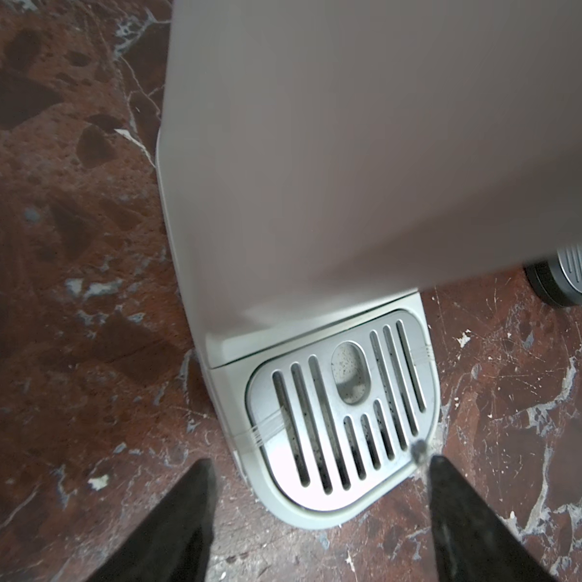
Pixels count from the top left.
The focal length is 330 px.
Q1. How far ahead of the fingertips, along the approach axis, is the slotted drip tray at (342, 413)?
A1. About 5.0 cm.

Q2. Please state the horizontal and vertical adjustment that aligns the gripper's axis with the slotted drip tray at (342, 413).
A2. Move the gripper 1.0 cm right and 3.0 cm down.

